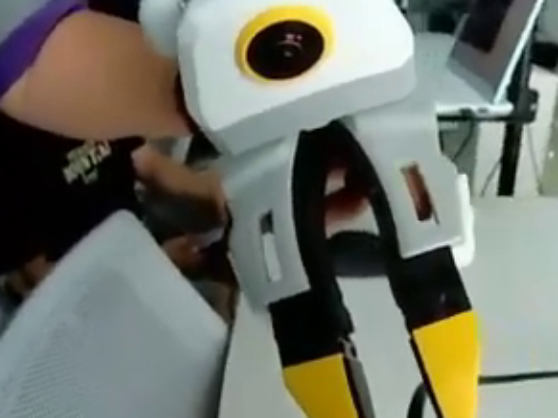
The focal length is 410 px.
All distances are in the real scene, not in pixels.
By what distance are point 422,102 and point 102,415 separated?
0.293 metres

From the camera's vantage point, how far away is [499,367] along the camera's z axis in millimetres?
300

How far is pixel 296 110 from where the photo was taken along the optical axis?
0.443 ft

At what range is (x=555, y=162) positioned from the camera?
2464mm

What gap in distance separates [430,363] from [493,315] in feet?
0.999

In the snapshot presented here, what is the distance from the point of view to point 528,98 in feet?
1.917

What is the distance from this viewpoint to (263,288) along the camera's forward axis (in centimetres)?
13.9

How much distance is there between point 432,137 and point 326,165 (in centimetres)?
4.6

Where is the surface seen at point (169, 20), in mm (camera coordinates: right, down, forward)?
(-41, -64, 125)

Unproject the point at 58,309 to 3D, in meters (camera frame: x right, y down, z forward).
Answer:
(-0.175, 0.062, 0.276)

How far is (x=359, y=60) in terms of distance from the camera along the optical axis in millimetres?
117

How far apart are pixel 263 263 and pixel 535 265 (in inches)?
16.13

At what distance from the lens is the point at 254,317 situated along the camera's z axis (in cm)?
42.3

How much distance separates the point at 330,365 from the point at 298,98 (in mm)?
85

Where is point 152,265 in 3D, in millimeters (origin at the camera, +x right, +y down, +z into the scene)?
(-120, 46, 368)

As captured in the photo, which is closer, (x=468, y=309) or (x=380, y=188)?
(x=468, y=309)

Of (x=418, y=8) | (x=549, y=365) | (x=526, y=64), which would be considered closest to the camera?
(x=549, y=365)

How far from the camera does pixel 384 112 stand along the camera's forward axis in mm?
147

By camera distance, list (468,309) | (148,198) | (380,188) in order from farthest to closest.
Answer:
1. (148,198)
2. (380,188)
3. (468,309)

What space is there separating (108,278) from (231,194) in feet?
0.717

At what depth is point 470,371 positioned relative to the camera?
0.343ft

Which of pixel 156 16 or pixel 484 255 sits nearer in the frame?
pixel 156 16

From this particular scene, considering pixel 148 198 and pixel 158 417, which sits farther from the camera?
pixel 148 198
